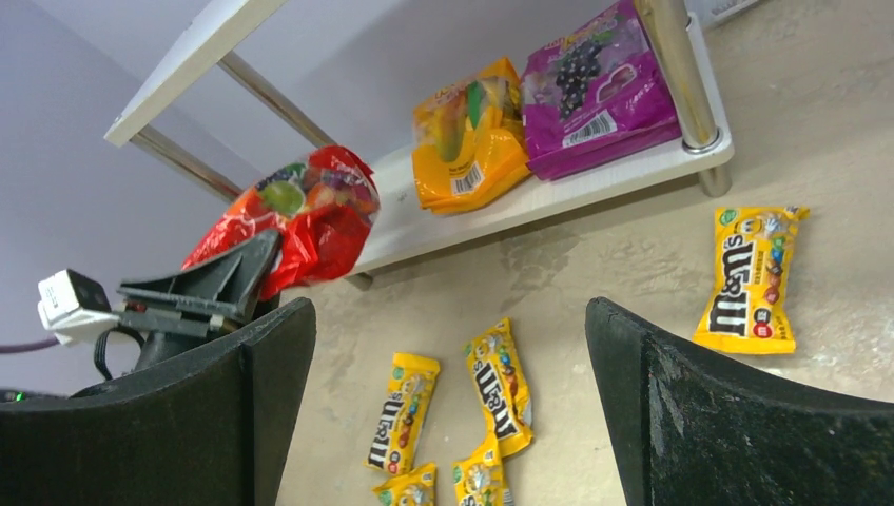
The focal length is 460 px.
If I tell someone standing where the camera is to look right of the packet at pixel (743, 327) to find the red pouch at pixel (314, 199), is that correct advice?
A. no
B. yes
A

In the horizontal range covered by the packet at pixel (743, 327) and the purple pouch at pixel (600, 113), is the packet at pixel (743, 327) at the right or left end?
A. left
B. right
B

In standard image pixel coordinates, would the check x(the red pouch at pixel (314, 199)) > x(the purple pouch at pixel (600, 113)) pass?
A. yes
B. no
B

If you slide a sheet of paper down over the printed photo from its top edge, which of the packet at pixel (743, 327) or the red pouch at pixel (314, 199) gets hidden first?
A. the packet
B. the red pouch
B

